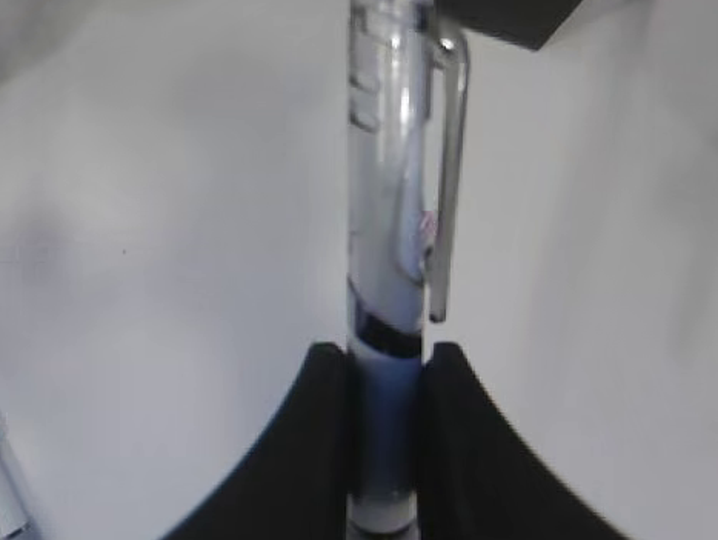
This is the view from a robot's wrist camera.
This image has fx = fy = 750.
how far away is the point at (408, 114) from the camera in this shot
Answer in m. 0.100 m
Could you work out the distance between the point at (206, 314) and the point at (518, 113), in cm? 15.5 cm
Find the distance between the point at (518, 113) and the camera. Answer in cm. 31.4 cm
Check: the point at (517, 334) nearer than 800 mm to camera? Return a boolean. True
